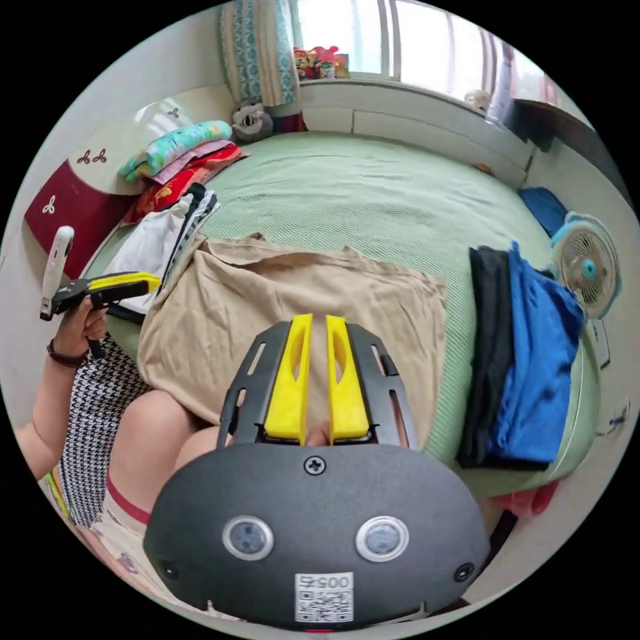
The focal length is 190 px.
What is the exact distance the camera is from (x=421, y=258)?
29.4 centimetres

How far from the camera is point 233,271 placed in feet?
0.949

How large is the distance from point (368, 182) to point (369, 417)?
584 millimetres

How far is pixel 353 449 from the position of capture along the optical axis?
48mm

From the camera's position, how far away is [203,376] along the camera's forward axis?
0.765ft

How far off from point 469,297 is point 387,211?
25.5cm

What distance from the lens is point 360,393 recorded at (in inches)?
2.83

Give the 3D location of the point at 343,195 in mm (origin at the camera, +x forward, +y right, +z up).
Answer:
(395, 53, 318)

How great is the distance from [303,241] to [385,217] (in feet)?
0.625

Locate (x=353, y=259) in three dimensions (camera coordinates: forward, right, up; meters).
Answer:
(0.299, 0.052, 0.108)

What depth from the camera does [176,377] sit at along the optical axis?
0.235 metres

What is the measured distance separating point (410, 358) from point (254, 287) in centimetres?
24.8

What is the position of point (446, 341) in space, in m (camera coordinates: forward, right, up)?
(0.229, 0.176, -0.024)

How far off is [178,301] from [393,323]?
0.375 meters

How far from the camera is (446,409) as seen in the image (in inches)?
7.52

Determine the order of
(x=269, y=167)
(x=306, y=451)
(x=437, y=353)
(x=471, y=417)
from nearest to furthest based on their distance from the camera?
(x=306, y=451), (x=471, y=417), (x=437, y=353), (x=269, y=167)

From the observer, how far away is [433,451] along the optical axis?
17.3 centimetres

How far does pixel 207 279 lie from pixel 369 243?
304mm

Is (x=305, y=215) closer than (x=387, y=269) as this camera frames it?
No

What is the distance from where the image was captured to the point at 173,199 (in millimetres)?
455

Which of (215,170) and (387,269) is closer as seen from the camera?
(387,269)

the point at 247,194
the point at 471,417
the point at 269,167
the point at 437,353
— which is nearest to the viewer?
the point at 471,417
